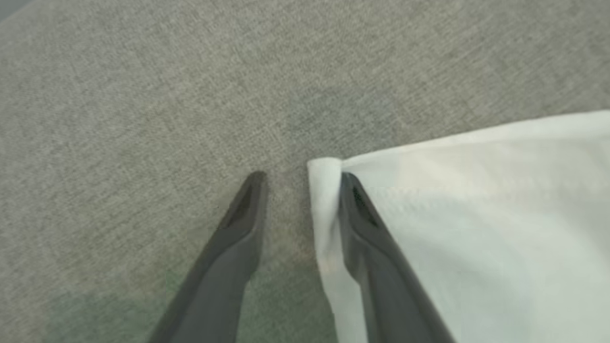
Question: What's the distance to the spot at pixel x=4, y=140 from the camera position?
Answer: 104 millimeters from the camera.

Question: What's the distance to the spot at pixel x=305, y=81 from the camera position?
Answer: 103 millimeters from the camera.

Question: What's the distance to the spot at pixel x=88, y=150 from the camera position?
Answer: 102 millimeters from the camera.

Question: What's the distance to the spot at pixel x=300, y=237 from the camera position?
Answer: 99 millimeters from the camera.

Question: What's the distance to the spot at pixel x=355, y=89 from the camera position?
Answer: 103 millimeters from the camera.

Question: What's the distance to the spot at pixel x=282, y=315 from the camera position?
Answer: 97 millimeters from the camera.

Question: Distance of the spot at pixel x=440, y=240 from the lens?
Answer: About 102 millimeters.

